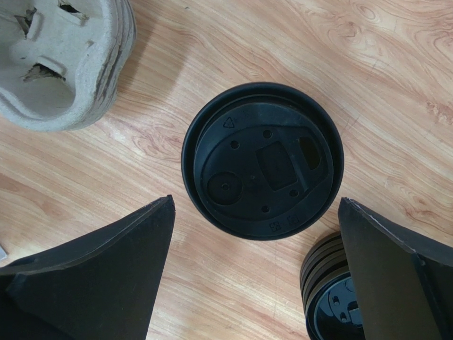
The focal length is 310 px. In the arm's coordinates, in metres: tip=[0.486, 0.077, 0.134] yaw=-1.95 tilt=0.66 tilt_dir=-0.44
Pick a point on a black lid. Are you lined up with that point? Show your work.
Black lid: at (262, 152)
Going straight down, the gripper lands at: (255, 197)
Offset right in the picture: about 0.003 m
Offset up in the picture: about 0.024 m
Picture right, in the arm's axes = (cos(yaw), sin(yaw)) = (cos(-1.95), sin(-1.95)) = (-0.370, -0.929)
Picture up, in the arm's axes = (-sin(yaw), cos(yaw)) = (0.929, -0.370)
Move = offset right * picture right + offset up * picture up = 0.003 * (-0.370, -0.929) + 0.024 * (0.929, -0.370) = (0.021, -0.012) m
Goal = tip + move = (0.486, 0.077) + (0.021, -0.012) = (0.507, 0.065) m
Length of the move = sqrt(0.021^2 + (-0.012)^2) = 0.024 m
Lined up (within 0.02 m)? 0.024 >= 0.02, so no
